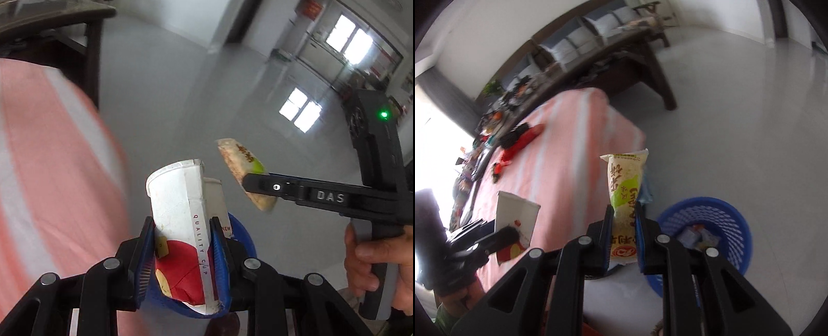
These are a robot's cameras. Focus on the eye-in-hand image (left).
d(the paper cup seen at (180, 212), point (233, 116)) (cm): 127.7
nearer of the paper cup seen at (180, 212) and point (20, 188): paper cup seen at (180, 212)
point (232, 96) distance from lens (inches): 59.7
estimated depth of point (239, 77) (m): 1.860
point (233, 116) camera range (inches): 52.0
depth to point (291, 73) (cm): 306.8
